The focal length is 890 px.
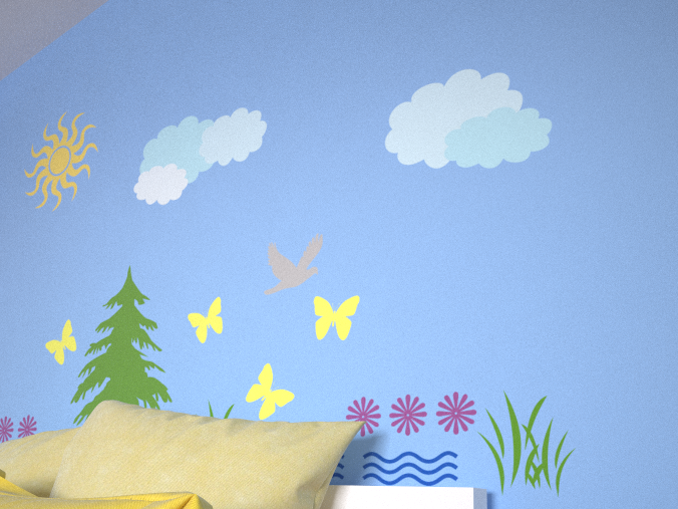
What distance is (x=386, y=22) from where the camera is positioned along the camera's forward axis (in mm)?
1903

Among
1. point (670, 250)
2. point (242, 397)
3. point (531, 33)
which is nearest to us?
point (670, 250)

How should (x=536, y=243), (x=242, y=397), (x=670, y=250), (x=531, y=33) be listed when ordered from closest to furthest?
(x=670, y=250) → (x=536, y=243) → (x=531, y=33) → (x=242, y=397)

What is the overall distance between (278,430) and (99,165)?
3.60 feet

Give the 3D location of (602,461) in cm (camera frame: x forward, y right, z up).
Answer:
(142, 42, -33)

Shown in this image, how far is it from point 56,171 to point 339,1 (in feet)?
3.14

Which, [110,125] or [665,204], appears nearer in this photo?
[665,204]

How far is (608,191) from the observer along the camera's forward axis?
1.54 m

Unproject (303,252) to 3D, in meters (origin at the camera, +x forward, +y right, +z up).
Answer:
(1.87, -0.08, 0.00)

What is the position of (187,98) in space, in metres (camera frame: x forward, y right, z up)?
(2.20, -0.38, 0.38)

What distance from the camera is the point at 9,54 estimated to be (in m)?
2.61

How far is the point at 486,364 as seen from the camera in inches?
62.0

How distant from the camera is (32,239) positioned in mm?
2420

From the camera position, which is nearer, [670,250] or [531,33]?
[670,250]

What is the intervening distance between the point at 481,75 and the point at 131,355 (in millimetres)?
1021

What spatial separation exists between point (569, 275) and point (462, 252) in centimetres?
21

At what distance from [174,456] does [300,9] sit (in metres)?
1.08

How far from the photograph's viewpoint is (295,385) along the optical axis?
179 centimetres

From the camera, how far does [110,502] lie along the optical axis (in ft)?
3.95

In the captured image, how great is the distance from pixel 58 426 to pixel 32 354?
9.3 inches

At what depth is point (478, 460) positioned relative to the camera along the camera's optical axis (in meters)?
1.54

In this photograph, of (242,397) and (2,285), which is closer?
(242,397)

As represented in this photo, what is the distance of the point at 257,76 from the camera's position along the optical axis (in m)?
2.08
